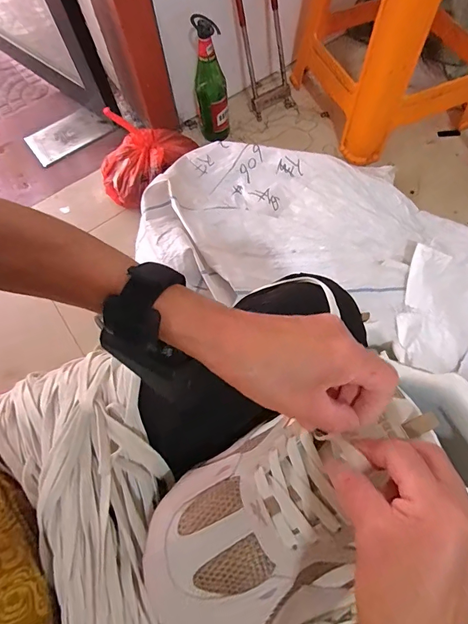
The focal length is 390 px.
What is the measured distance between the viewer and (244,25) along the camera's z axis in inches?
33.43

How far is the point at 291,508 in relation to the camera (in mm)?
293

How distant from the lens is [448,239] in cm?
77.7

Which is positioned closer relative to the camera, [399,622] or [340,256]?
[399,622]

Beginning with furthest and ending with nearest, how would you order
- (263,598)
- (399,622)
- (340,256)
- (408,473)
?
1. (340,256)
2. (263,598)
3. (408,473)
4. (399,622)

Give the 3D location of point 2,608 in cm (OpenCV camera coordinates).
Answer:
(-14.2, 17.5, 27.9)

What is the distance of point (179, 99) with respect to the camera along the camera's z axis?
94.2 centimetres

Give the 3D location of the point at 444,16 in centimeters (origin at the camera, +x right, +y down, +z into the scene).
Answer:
(49.9, -70.6, 79.6)

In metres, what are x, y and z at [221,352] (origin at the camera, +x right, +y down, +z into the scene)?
(-0.006, 0.018, 0.226)

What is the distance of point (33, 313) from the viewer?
0.816m

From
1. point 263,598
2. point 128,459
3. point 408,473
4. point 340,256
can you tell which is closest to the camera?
point 408,473

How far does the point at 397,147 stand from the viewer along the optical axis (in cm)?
87.2

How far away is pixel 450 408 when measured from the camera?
322 mm

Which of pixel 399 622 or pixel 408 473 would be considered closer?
pixel 399 622

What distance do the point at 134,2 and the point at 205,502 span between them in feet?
3.414

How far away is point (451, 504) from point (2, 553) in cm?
26.6

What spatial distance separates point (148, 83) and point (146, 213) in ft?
1.912

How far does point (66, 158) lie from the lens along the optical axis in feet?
2.971

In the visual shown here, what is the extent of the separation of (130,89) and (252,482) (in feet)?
3.764

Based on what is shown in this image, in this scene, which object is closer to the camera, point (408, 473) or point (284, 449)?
point (408, 473)

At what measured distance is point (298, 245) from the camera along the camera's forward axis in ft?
2.285

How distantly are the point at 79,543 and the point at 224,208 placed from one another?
54.7 cm

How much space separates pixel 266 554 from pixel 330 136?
0.905 m
